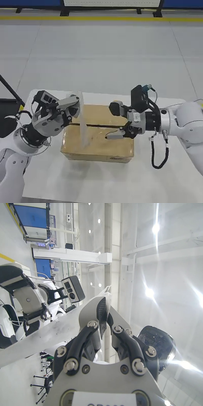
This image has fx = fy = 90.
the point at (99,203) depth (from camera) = 15.3 feet
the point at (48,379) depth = 9.6 feet
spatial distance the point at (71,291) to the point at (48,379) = 13.2 feet
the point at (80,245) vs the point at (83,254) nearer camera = The point at (83,254)
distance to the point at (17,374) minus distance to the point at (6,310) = 1.8 feet
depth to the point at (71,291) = 0.8 feet
